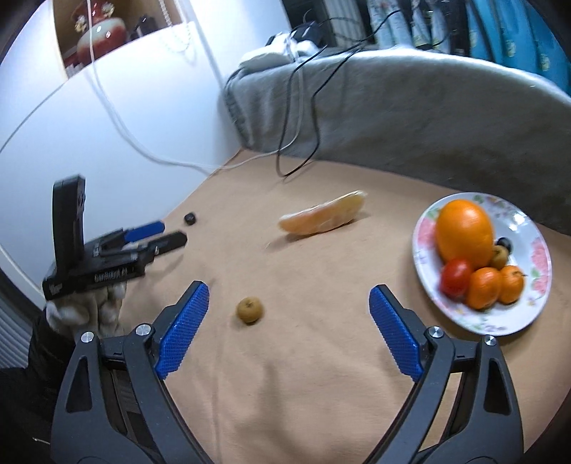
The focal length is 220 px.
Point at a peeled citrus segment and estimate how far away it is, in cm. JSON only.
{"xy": [323, 218], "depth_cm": 26.6}
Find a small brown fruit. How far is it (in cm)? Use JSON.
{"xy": [251, 311], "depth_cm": 20.0}
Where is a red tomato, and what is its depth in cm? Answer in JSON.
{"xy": [456, 277], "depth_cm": 13.6}
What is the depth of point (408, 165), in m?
0.288
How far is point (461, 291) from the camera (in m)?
0.133
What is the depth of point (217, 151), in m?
0.483
